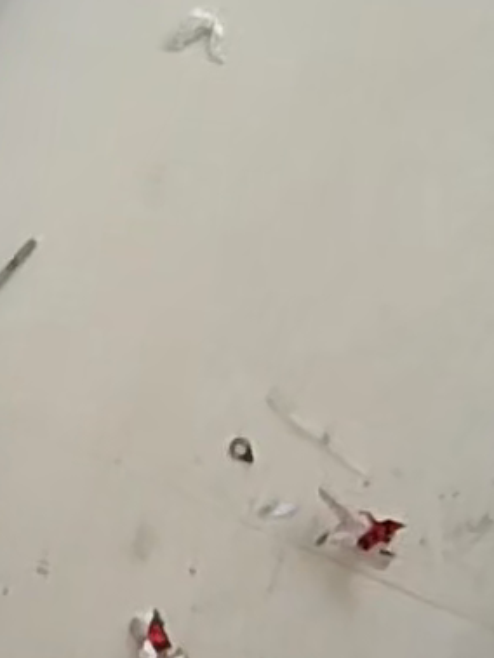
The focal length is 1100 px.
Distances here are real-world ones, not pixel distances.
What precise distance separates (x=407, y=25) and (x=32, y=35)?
0.38 meters

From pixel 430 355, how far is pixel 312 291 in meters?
0.12

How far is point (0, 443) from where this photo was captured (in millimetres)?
937

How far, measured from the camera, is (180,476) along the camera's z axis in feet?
3.08

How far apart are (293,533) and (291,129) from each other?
369mm

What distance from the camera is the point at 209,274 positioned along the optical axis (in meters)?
0.99

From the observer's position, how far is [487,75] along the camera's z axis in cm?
109.5

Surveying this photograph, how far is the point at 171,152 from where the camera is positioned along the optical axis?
3.327ft

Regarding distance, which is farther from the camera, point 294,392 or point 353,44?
point 353,44

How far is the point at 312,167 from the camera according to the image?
1022mm

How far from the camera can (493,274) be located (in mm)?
1022

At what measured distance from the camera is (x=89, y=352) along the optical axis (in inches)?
37.97

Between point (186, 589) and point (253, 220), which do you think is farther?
point (253, 220)

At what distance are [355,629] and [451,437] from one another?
0.18 m

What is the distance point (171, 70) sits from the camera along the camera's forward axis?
103.8 centimetres

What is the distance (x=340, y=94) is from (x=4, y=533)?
511 millimetres

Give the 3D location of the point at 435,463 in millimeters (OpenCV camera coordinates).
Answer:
(158, 112, 962)

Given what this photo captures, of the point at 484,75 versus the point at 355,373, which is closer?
the point at 355,373

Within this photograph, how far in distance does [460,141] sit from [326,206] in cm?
15.2

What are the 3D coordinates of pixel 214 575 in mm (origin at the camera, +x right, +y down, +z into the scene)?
(-27, 199, 914)

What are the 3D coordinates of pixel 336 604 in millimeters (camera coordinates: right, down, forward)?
(70, 220, 916)
